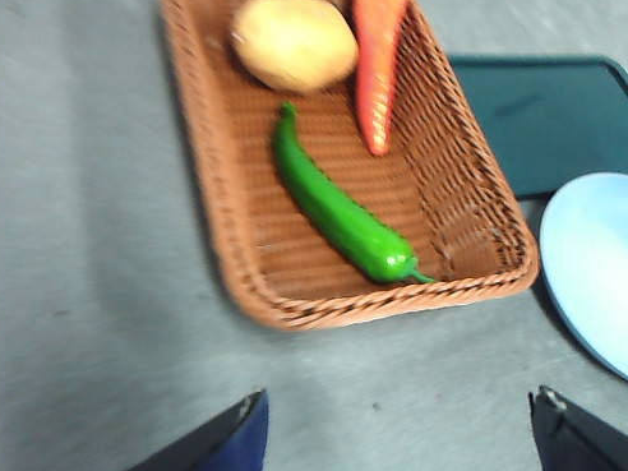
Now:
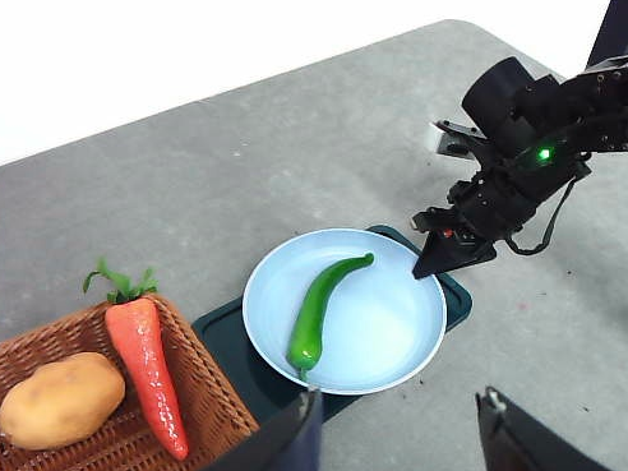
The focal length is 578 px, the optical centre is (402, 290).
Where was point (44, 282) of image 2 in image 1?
out of view
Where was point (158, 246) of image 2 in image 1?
out of view
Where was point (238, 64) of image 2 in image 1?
out of view
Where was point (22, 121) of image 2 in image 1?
out of view
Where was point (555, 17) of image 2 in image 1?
out of view
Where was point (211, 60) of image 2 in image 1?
out of view
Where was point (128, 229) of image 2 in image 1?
out of view
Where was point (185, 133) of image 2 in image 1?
out of view
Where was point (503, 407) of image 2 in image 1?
on the gripper
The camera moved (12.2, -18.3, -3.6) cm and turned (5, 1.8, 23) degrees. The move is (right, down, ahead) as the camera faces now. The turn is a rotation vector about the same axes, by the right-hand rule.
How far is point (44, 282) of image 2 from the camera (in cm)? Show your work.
Same point in image 1: out of view, so can't triangulate
Depth ≈ 58.7 cm
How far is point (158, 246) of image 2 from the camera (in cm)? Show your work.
Same point in image 1: out of view, so can't triangulate
Depth ≈ 64.1 cm
